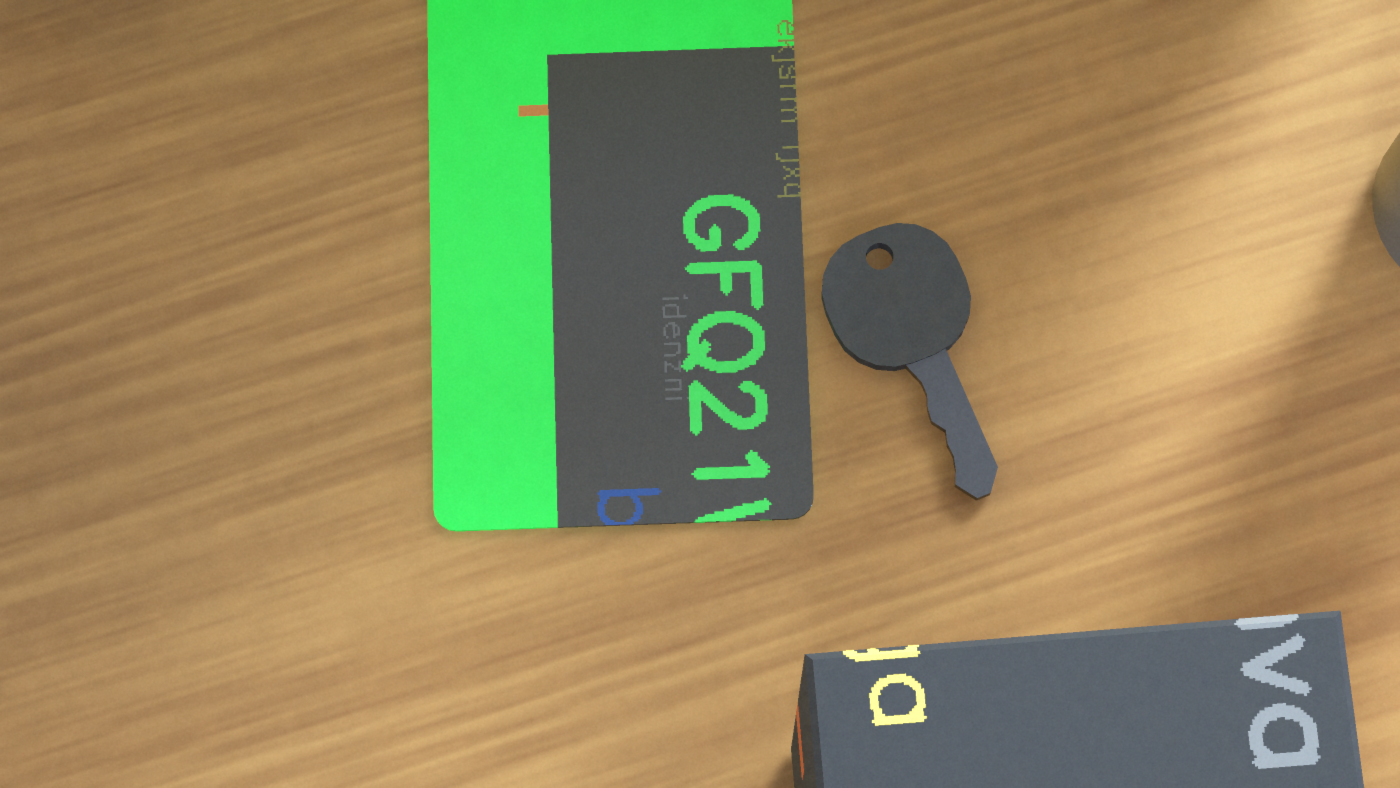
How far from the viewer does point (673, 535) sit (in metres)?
0.412

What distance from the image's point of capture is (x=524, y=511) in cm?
41.2

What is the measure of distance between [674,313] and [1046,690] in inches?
4.69

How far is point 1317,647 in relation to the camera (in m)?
0.317

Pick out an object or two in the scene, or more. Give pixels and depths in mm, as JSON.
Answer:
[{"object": "key", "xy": [912, 330], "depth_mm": 416}]

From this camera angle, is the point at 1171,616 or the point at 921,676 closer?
the point at 921,676

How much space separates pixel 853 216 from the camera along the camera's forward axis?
0.423 m

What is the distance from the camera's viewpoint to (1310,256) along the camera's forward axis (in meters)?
0.421

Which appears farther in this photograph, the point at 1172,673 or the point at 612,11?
the point at 612,11

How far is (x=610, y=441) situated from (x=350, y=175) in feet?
0.182

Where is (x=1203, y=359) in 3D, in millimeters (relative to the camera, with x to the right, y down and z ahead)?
(72, -5, 417)

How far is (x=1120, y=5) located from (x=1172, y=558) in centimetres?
8.3

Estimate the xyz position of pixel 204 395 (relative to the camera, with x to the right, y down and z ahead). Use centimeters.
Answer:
(-7.1, 0.0, 41.8)

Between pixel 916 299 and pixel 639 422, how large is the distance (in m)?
0.043

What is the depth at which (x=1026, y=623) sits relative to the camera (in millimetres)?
408

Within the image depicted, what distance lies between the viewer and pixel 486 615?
0.410 meters

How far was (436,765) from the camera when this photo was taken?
405 millimetres
